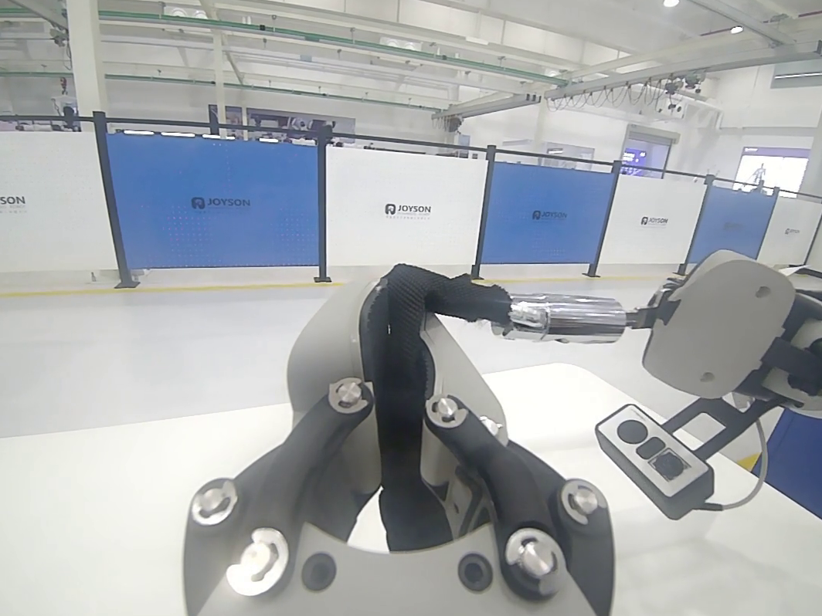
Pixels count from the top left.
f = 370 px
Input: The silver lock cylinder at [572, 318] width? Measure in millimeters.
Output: 18 millimeters.
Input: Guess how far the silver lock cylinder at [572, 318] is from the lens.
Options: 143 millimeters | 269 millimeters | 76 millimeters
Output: 143 millimeters
